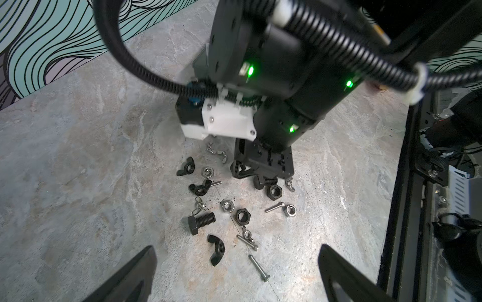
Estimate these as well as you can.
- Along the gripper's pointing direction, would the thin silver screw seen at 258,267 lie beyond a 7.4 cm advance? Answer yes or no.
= yes
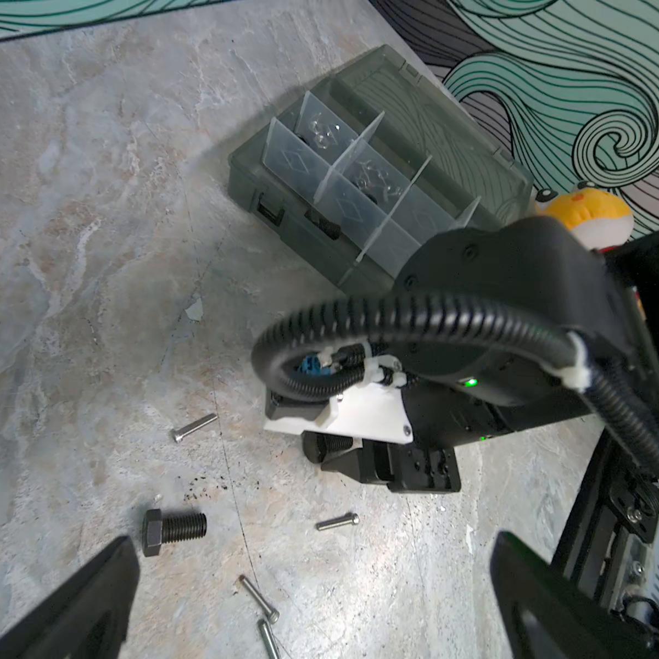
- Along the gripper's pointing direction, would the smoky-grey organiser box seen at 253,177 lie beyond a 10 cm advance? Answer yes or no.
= yes
